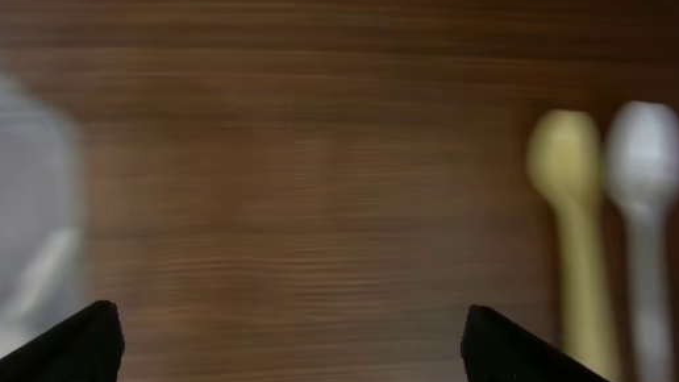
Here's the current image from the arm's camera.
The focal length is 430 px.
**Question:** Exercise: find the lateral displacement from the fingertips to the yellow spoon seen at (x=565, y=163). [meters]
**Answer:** 0.154 meters to the right

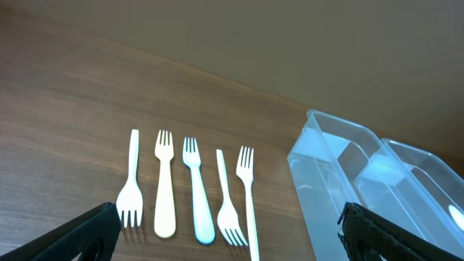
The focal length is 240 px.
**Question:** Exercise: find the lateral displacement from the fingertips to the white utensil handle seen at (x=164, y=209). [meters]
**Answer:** 0.075 meters to the left

